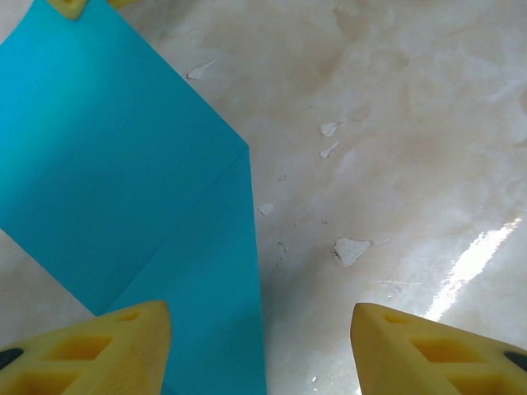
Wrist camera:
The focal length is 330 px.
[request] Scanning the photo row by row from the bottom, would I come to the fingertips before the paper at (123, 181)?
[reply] Yes.
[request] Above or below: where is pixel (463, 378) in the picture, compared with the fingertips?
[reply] Pixel (463, 378) appears below the fingertips in the picture.
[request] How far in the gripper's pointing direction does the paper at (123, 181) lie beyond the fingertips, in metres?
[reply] 0.034 m.
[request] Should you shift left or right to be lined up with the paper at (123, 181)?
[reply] That's left.
